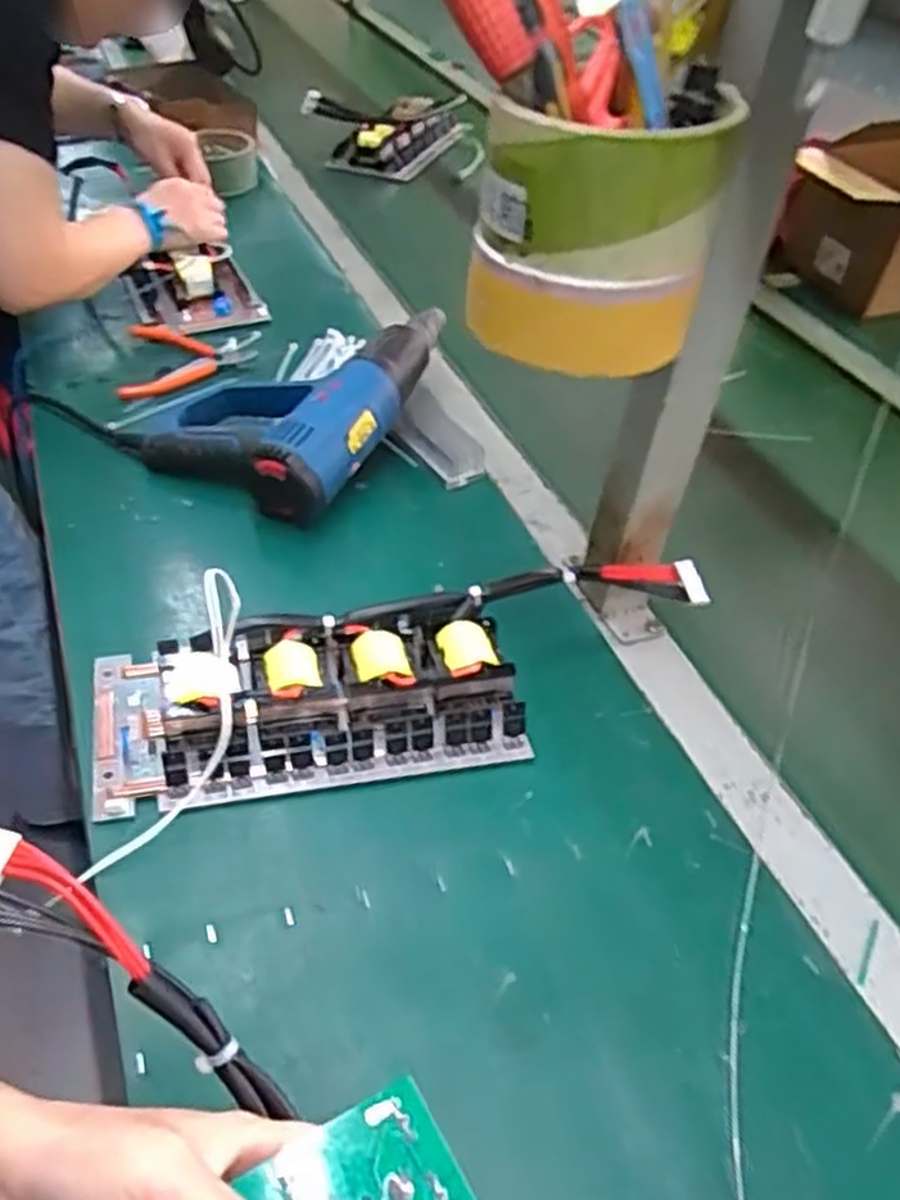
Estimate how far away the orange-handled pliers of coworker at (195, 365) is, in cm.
96.1
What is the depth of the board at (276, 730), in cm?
61.9
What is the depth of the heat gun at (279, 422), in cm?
85.8
